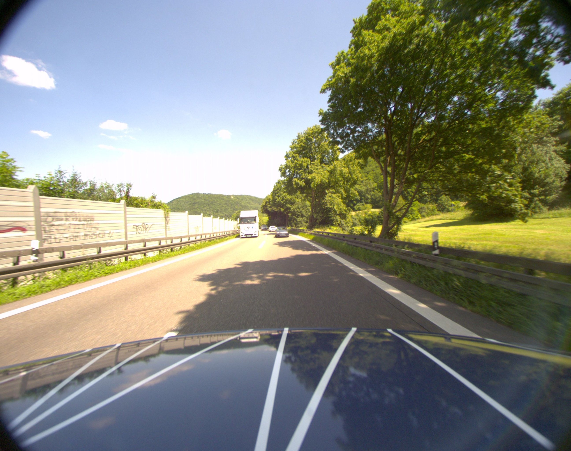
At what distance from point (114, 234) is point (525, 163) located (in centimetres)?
4206

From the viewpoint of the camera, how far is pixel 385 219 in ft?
39.4

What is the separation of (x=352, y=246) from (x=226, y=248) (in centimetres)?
1000

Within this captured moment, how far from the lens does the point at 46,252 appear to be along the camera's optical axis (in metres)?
6.21

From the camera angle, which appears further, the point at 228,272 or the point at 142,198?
the point at 142,198

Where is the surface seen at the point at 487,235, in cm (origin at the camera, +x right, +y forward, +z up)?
(1751, 1747, -72)

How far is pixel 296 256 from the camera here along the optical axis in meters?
10.2

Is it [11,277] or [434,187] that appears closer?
[11,277]

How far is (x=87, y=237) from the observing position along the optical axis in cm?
904

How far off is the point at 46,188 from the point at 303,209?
50722 mm

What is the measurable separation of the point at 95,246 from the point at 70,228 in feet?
4.73

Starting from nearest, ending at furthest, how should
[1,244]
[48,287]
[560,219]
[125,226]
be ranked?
[48,287] → [1,244] → [125,226] → [560,219]

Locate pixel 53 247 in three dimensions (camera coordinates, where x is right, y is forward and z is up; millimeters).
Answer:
(-8917, 7682, -758)

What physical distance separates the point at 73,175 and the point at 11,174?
14.1 feet

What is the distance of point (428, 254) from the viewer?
5.36 m

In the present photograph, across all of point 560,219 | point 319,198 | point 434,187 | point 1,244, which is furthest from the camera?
point 319,198

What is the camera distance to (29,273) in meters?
5.63

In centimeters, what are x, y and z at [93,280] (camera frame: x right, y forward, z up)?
(-667, 692, -181)

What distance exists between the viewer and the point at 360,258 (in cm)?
866

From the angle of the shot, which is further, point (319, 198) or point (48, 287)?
point (319, 198)

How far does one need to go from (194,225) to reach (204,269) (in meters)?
13.9

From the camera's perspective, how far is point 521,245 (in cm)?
1219

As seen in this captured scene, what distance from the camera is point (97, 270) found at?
7355 mm
